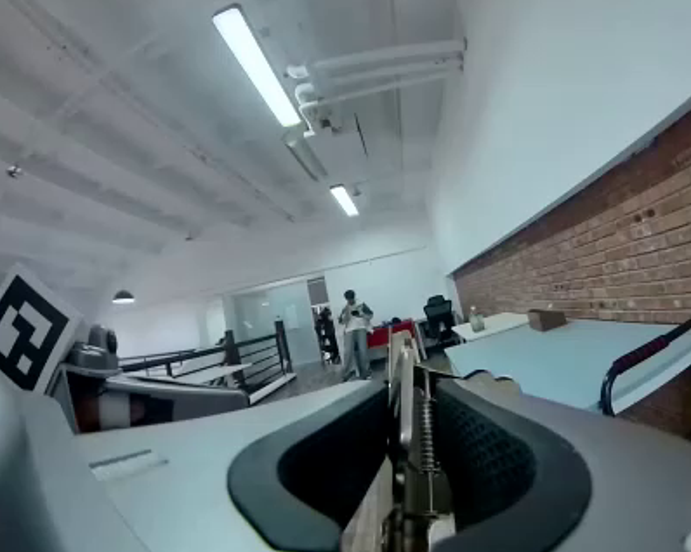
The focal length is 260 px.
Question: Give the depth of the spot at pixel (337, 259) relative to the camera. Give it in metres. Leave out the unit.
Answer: 5.42

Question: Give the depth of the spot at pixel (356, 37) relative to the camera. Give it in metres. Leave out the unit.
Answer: 1.65

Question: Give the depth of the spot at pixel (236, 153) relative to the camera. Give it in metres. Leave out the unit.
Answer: 3.26

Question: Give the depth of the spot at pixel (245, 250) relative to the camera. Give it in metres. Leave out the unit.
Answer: 5.82

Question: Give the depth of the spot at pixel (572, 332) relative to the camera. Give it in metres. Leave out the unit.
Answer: 0.96

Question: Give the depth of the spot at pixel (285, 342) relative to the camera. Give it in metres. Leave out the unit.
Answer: 5.56

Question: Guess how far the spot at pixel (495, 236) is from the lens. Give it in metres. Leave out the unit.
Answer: 1.83

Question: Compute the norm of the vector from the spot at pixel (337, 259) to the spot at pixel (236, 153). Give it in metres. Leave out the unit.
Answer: 2.82

